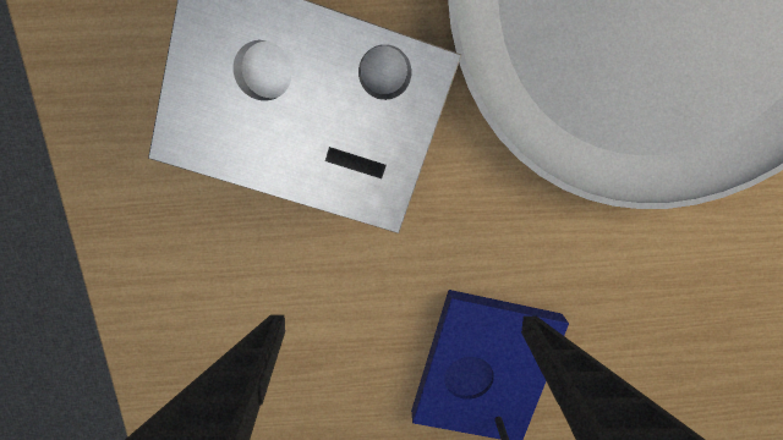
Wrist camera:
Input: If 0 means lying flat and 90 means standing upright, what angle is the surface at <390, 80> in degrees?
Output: about 0 deg
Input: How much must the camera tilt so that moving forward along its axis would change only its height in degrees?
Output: about 18 deg
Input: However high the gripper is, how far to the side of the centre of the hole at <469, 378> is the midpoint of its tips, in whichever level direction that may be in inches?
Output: about 4 in
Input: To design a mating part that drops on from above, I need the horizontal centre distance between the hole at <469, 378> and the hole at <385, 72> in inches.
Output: about 7 in
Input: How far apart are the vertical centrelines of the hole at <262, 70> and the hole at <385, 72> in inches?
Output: about 2 in
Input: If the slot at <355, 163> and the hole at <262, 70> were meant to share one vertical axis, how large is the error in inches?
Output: about 2 in
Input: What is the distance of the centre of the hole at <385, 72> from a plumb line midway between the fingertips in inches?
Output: about 3 in
